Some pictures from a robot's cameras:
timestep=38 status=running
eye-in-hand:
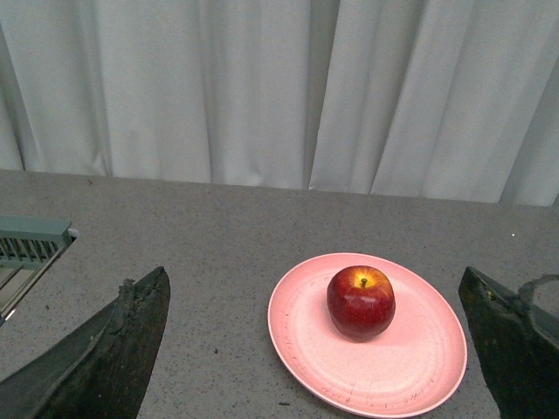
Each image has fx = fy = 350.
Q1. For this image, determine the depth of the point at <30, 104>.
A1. 64.0 cm

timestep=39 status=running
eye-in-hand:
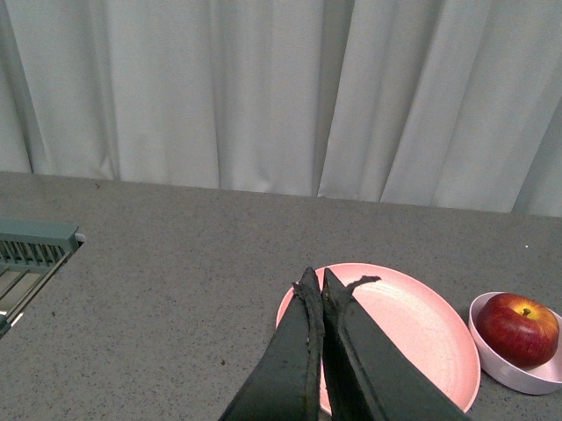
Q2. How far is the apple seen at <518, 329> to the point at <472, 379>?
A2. 7.4 cm

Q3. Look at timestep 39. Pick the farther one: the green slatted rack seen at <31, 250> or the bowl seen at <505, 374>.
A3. the green slatted rack

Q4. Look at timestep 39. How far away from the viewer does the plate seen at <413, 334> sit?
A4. 42.8 cm

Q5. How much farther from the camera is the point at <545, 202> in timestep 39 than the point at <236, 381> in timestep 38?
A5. 33.8 cm

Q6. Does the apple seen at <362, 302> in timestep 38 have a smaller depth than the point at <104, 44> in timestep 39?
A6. yes

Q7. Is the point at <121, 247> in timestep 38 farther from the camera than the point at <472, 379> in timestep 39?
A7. yes

